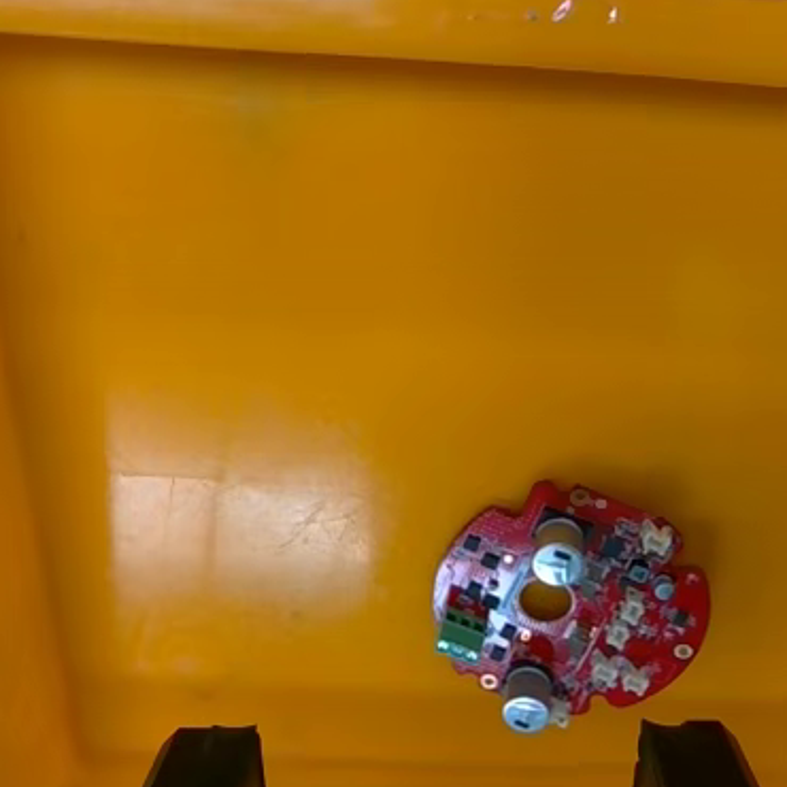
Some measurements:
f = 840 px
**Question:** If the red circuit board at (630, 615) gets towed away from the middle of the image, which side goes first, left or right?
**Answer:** Right

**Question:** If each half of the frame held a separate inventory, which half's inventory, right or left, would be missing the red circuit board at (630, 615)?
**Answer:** Left

